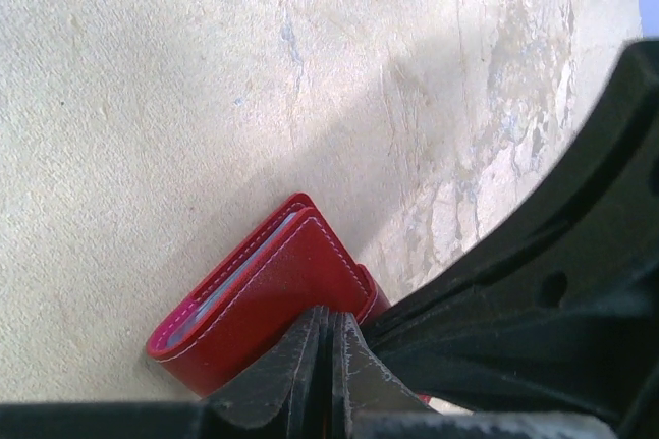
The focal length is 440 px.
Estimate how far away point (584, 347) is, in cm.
11.5
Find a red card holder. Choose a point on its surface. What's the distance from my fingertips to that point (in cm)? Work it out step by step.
Where the fingertips would meet: at (329, 319), depth ~ 14.8 cm
Red card holder: at (289, 270), depth ~ 14.5 cm
Ahead = object depth - fingertip depth = 14.5 - 14.8 = -0.3 cm
Right of the fingertips ~ -1.3 cm
Down from the fingertips ~ -1.7 cm
Straight-line distance = sqrt(ahead**2 + right**2 + down**2) = sqrt((-0.3)**2 + (-1.3)**2 + (-1.7)**2) = 2.2 cm
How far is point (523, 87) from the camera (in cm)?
29.6
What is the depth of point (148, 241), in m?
0.14
